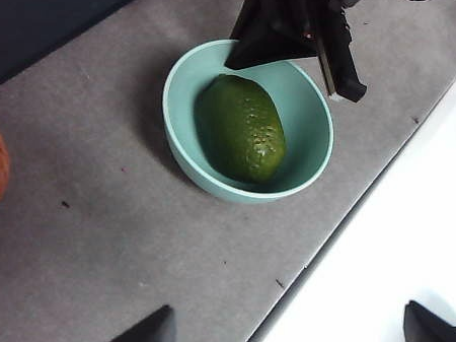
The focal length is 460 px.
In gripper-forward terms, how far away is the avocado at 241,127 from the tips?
212 millimeters
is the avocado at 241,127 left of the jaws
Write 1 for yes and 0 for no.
1
